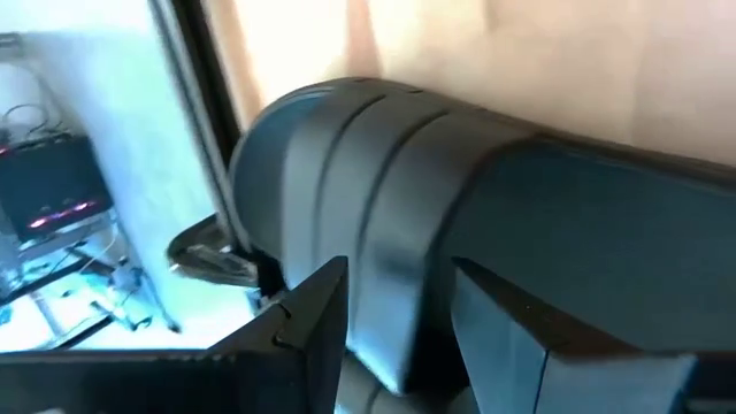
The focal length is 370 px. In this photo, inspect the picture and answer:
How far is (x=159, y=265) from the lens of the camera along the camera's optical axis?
2.343 metres

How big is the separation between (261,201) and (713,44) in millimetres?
179

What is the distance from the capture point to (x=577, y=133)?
0.125m

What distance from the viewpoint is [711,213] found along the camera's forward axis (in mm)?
106

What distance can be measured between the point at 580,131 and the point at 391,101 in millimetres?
65

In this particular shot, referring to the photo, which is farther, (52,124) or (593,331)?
(52,124)

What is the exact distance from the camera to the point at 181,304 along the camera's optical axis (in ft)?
7.925

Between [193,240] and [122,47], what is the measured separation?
1838mm

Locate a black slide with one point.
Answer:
(460, 207)

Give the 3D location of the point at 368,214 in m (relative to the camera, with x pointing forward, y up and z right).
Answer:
(0.116, -0.001, -0.001)

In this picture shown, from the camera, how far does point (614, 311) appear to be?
129mm

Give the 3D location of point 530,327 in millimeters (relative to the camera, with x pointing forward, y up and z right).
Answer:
(65, -21, 28)

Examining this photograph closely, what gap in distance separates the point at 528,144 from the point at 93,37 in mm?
2211

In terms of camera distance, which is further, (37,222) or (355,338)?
(37,222)

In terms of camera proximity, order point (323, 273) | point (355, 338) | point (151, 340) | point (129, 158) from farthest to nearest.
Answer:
point (151, 340), point (129, 158), point (355, 338), point (323, 273)

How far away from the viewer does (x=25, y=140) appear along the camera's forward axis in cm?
207.2

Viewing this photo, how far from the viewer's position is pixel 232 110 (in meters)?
0.207

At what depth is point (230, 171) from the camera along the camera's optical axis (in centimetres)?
19.3
